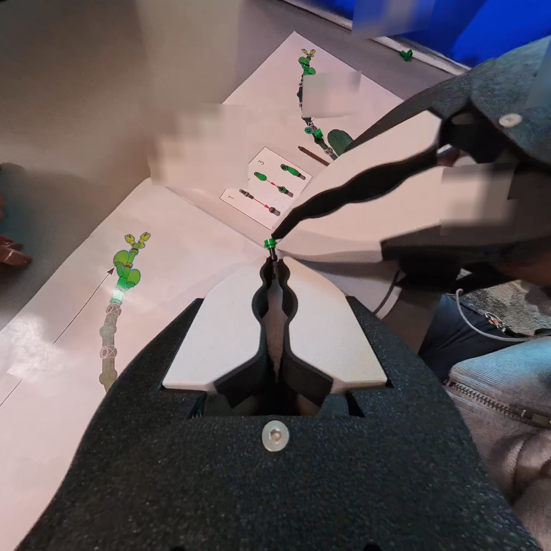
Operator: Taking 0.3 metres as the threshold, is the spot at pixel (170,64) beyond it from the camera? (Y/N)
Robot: N.
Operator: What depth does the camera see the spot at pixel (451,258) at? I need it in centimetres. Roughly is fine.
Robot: 10 centimetres.
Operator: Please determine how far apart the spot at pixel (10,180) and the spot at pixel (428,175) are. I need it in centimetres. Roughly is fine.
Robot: 22 centimetres.
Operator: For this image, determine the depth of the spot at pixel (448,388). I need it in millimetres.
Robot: 198 millimetres.
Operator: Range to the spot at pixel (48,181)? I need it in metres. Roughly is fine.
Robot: 0.14 metres.
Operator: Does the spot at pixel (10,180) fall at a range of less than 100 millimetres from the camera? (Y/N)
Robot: N.
